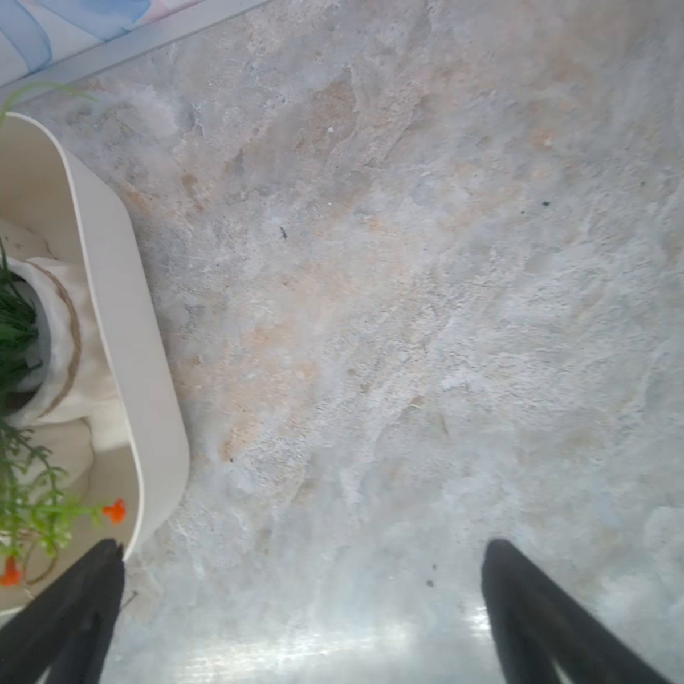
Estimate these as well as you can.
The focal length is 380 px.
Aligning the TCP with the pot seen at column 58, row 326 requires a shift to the left.
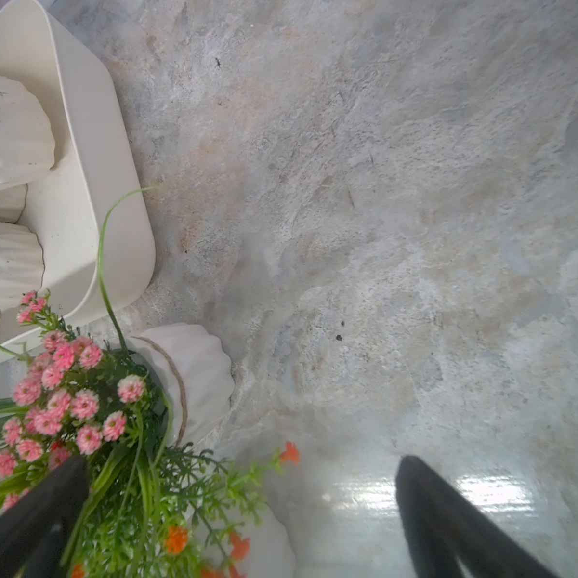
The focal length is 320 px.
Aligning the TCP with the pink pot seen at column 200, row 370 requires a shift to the left.
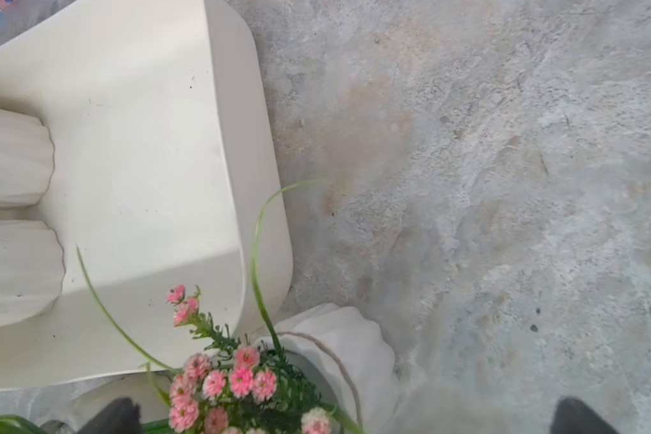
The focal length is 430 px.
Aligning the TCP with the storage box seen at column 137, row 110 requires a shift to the left.
